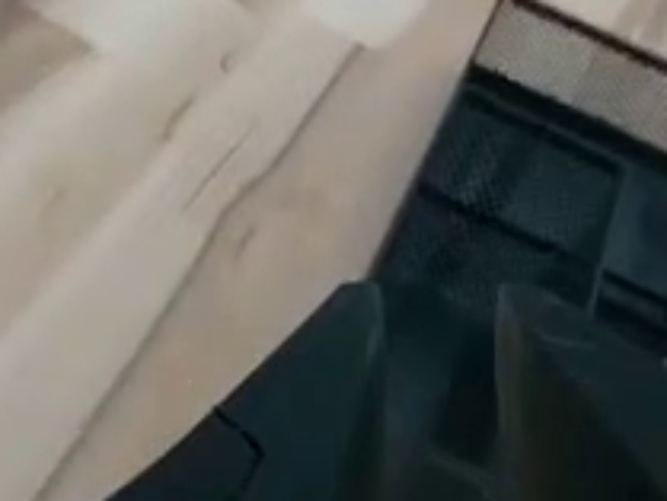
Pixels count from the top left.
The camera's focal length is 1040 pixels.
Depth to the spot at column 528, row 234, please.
about 14.8 inches
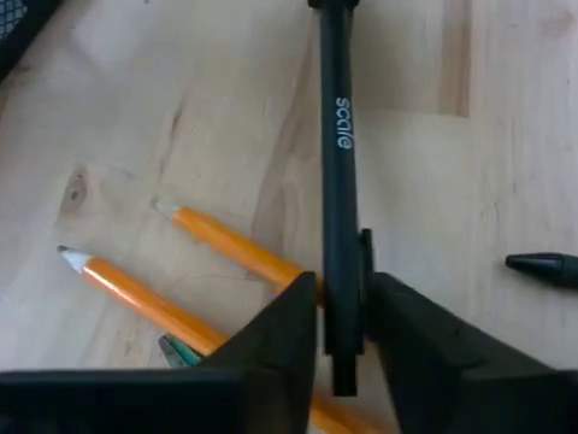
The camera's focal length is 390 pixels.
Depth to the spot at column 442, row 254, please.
about 4.6 inches
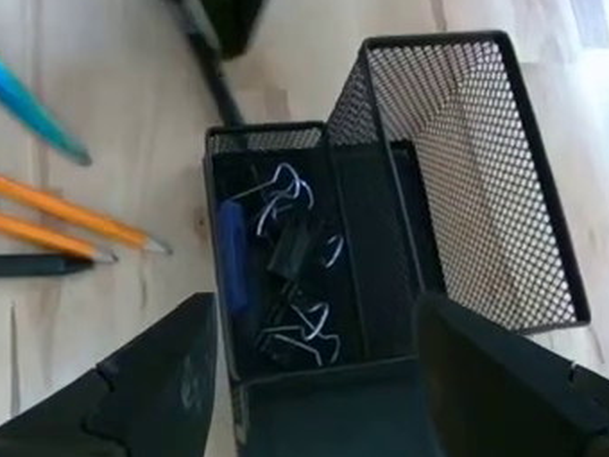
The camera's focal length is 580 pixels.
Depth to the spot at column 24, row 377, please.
about 9.3 inches
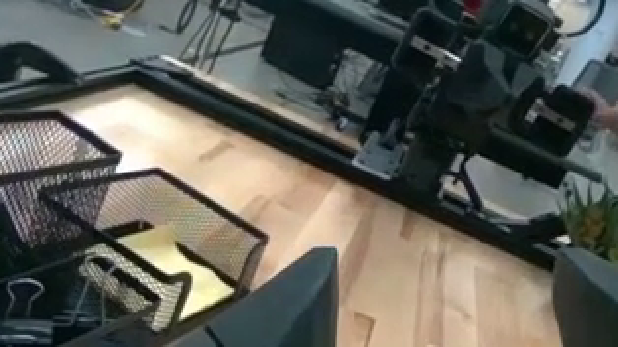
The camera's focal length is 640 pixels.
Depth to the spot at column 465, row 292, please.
about 19.9 inches
